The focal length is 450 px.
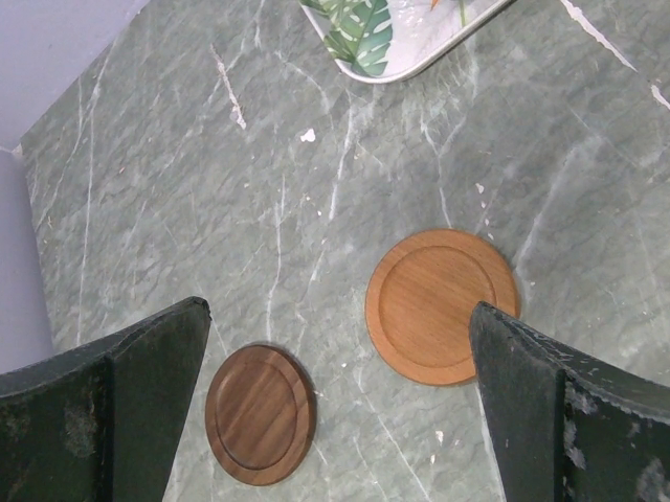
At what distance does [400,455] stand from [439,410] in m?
0.035

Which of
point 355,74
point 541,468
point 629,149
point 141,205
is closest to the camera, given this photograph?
point 541,468

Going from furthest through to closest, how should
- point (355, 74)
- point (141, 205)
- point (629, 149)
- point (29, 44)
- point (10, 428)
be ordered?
1. point (29, 44)
2. point (141, 205)
3. point (355, 74)
4. point (629, 149)
5. point (10, 428)

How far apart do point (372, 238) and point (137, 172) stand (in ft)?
0.841

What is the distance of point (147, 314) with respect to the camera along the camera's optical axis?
38.5cm

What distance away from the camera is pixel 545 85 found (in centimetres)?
25.7

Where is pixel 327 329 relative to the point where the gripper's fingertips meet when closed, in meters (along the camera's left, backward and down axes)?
(0.005, -0.148, 0.033)

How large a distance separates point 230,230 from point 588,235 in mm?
249

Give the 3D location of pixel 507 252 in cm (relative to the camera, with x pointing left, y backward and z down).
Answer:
(-9.7, -25.0, 0.1)

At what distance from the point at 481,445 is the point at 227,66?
353mm

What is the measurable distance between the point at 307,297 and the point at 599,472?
249mm

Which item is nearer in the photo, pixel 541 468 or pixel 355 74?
pixel 541 468

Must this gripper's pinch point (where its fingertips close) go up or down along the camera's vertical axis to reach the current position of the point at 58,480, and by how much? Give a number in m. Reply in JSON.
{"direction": "down", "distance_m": 0.020}

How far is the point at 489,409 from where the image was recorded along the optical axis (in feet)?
0.409

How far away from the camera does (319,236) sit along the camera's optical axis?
1.031ft

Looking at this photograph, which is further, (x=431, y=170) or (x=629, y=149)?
(x=431, y=170)

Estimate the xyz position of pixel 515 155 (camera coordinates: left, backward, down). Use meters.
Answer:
(-0.105, -0.258, -0.056)

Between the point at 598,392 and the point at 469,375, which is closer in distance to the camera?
the point at 598,392

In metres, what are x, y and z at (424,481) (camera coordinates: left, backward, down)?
(-0.050, -0.248, 0.129)

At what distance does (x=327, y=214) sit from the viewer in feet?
1.034

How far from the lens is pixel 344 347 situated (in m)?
0.288

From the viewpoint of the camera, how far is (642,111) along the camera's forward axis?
230 millimetres

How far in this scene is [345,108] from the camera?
32.5 centimetres

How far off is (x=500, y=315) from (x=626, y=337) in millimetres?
136

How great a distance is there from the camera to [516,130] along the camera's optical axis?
0.261 m

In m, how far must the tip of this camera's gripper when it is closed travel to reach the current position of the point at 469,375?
0.126

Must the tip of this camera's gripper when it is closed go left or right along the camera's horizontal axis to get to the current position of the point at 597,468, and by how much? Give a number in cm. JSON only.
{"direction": "right", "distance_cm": 4.1}
